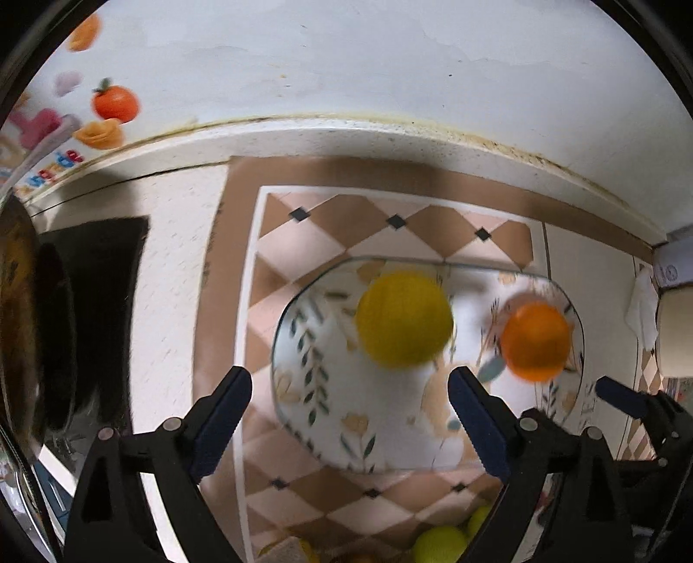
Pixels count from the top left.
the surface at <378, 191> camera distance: 225 mm
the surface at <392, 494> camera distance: 187 mm
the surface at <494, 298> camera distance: 199 mm
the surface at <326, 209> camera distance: 223 mm
